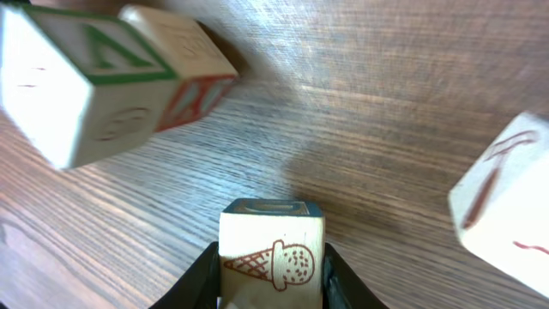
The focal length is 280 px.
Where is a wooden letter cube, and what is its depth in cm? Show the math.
Position in the image: (271, 228)
Edges: (219, 253), (322, 254)
Size in pixels = sqrt((322 - 219)^2 + (254 - 253)^2) = 103 px
True size: about 3.0 cm
Distance from the camera = focal length * true size / size in pixels = 280 * 3.0 / 103 = 8.2 cm
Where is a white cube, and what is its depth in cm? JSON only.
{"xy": [498, 196], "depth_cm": 6.1}
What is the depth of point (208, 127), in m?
0.125
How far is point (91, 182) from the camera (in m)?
0.184
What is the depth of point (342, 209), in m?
0.107
